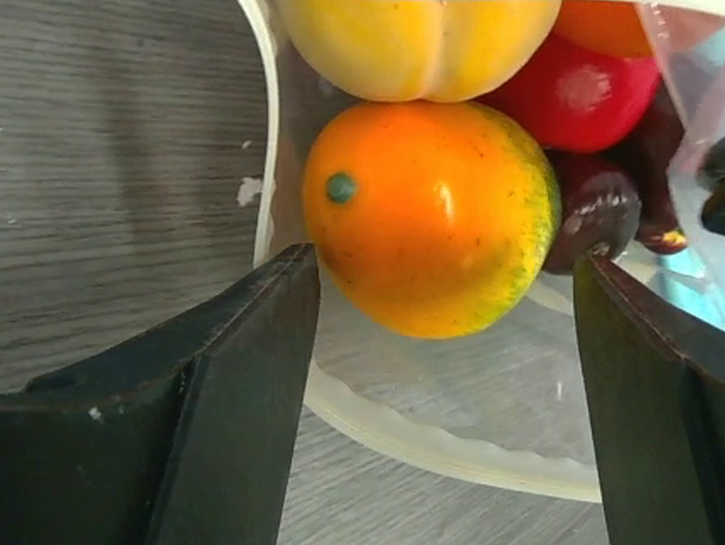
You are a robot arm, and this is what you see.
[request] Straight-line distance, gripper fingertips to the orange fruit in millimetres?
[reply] 17 millimetres
